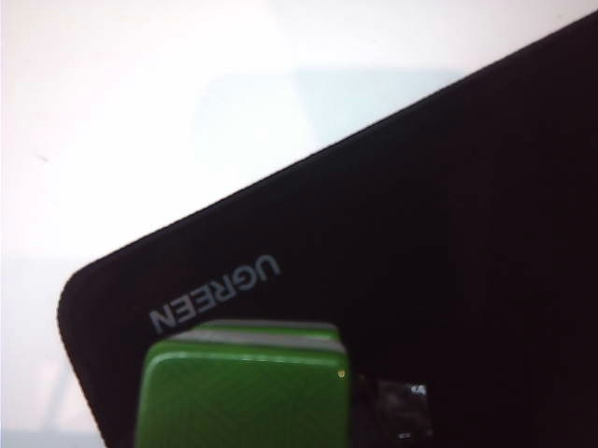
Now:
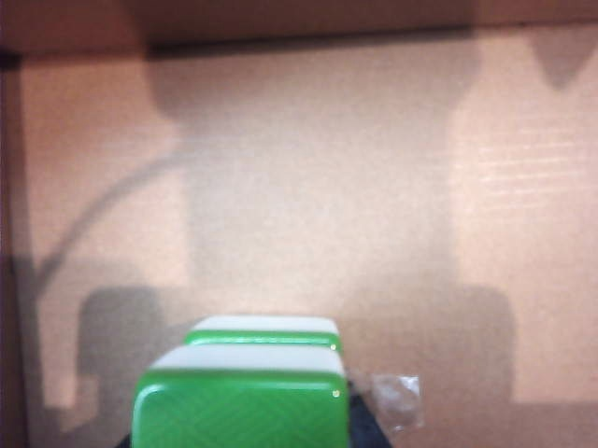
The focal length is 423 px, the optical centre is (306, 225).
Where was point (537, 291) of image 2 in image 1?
out of view
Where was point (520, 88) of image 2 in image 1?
out of view
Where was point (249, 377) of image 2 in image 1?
moved
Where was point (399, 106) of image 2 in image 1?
out of view
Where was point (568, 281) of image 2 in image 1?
out of view
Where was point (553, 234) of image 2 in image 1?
out of view
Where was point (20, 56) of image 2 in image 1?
out of view
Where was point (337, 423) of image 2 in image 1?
moved
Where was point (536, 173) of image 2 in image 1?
out of view
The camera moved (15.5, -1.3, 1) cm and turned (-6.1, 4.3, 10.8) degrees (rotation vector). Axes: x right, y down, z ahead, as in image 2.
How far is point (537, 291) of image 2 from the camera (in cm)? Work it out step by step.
Match in image 1: out of view, so can't triangulate
Depth ~ 10.4 cm
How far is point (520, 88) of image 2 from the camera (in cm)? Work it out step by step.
Match in image 1: out of view, so can't triangulate
Depth ~ 10.5 cm
